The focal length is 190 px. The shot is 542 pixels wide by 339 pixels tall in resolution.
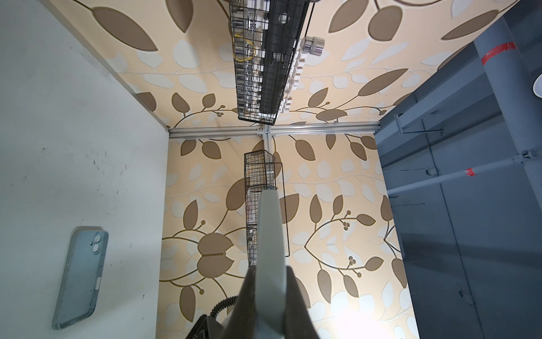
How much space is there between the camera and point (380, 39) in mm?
478

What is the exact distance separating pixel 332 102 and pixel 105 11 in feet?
2.189

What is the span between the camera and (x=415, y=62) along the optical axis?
55.8 centimetres

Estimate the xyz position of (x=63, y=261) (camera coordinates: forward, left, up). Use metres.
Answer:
(0.330, 0.361, -0.151)

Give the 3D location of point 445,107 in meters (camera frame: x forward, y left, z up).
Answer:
(2.376, -2.209, 0.725)

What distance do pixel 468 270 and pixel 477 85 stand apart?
6.485 ft

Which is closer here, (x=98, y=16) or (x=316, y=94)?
(x=98, y=16)

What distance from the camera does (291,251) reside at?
744 mm

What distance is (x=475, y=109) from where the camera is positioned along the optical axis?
7.216ft

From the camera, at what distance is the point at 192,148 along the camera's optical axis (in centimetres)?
83.5

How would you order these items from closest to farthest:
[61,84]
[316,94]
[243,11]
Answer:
[243,11], [61,84], [316,94]

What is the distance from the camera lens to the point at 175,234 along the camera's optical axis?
28.98 inches

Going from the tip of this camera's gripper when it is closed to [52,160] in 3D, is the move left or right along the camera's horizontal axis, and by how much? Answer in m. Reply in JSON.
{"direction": "left", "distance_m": 0.371}

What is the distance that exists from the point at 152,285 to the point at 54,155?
0.455 meters

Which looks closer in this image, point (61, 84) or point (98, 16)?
point (61, 84)

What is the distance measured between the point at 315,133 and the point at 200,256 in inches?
27.24

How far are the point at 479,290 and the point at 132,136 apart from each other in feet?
11.402

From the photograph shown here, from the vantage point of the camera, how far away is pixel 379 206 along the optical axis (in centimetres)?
82.3

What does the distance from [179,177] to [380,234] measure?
2.859 feet

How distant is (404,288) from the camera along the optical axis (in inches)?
29.05

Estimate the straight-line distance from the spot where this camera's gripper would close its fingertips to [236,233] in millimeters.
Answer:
702

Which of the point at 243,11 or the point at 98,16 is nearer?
the point at 243,11

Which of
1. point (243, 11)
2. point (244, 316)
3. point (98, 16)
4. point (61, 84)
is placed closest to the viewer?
point (244, 316)

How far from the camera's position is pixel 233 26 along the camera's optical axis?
0.831ft

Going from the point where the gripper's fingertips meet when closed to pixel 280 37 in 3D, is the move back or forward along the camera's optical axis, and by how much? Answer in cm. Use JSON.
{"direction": "forward", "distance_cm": 17.5}

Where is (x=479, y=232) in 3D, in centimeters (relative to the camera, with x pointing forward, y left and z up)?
(214.4, -238.0, -67.4)

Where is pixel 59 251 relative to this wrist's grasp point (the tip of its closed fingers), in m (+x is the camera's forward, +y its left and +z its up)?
(0.229, 0.363, -0.082)
